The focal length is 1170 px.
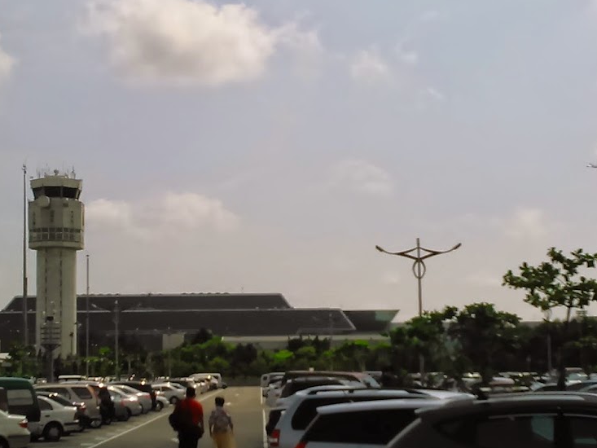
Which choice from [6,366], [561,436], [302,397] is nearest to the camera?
[561,436]

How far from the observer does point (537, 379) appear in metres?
53.6

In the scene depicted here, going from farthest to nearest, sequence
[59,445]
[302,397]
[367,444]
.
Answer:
[59,445], [302,397], [367,444]

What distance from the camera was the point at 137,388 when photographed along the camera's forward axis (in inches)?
2525

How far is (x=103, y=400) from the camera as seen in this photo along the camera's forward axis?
149 feet

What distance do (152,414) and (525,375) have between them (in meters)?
25.6

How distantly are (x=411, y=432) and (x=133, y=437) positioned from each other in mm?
29068

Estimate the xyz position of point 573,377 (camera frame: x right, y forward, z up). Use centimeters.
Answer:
(1413, 5970, -788)

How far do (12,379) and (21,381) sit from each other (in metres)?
0.75

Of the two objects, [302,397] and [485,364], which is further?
[485,364]

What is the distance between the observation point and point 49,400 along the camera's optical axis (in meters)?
37.6

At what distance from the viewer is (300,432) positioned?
55.3 ft

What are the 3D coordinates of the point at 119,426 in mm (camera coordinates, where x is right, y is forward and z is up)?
(-7181, 46922, -8116)

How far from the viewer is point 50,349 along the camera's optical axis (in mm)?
66689

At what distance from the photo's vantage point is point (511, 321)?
48.3m

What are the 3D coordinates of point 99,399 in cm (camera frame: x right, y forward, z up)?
(-752, 4436, -665)

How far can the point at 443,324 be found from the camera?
55.5m

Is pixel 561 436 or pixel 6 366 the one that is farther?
pixel 6 366

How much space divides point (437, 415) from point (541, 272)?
26705mm

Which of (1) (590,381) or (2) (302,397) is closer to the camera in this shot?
(2) (302,397)

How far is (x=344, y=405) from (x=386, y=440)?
79 centimetres

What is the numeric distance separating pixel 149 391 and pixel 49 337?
681 centimetres

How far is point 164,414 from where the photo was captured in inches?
2430
